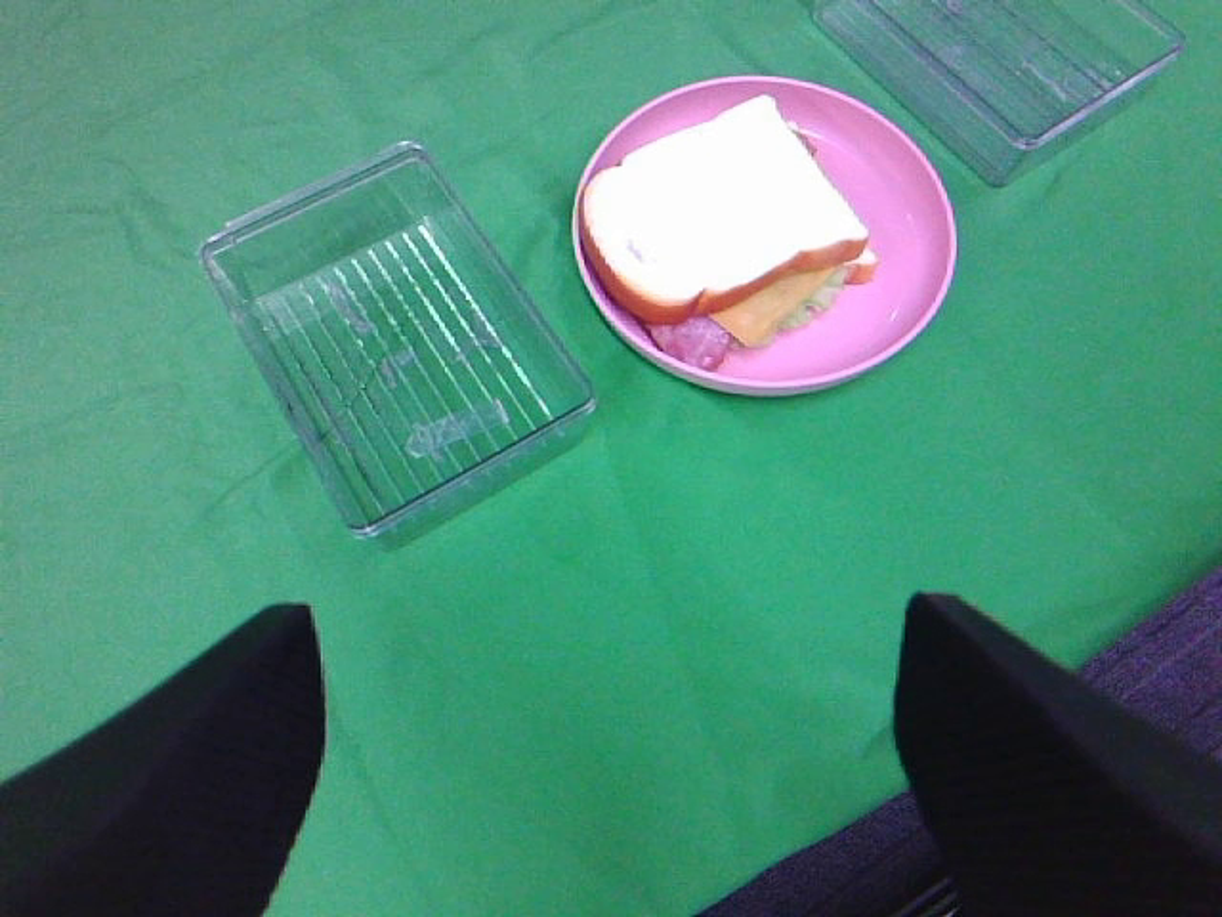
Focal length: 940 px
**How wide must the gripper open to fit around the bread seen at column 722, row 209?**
approx. 132 millimeters

